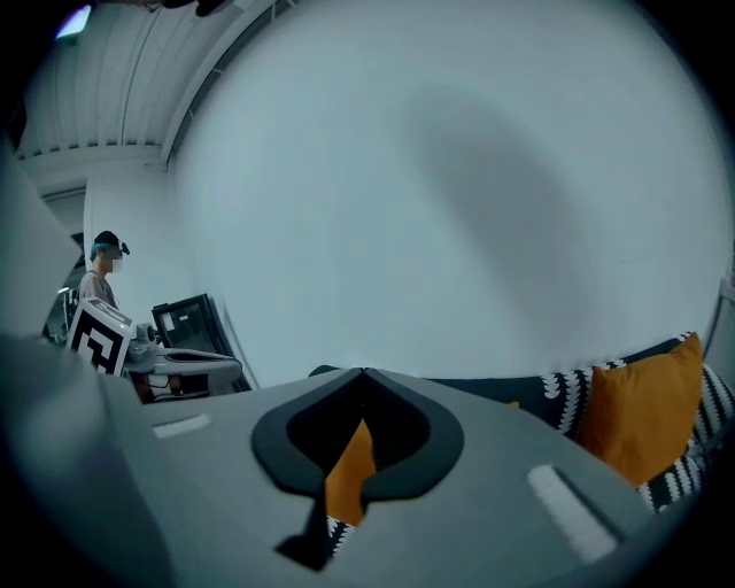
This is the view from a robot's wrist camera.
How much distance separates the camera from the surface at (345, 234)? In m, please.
0.473 m.
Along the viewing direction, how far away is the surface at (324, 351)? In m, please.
0.629 m.
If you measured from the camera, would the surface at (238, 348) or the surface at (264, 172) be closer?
The surface at (264, 172).
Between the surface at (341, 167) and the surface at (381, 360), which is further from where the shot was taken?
The surface at (381, 360).
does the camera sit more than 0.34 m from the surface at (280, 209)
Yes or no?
Yes.
